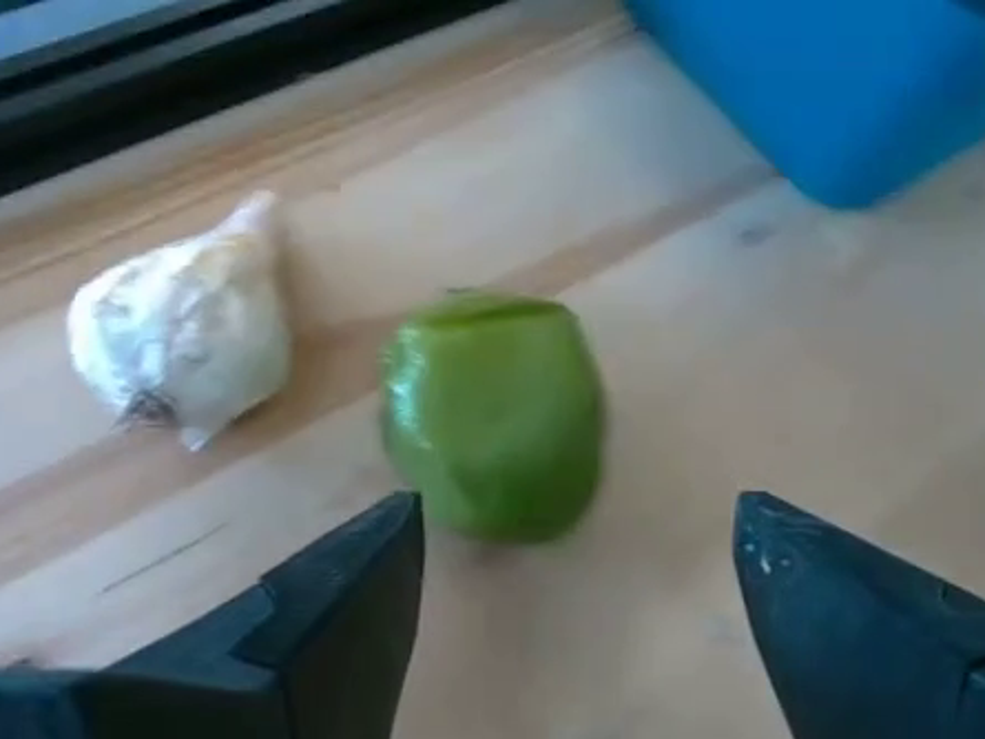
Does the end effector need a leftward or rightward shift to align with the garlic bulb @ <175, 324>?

Left

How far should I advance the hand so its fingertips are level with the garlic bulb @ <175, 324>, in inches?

1.3 in

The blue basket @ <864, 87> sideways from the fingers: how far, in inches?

Right by 2.7 in

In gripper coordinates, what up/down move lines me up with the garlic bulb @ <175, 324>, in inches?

Up by 1.0 in

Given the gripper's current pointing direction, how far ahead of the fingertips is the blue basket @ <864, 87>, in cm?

8.2 cm

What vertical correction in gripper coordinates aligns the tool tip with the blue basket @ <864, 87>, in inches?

Up by 2.7 in

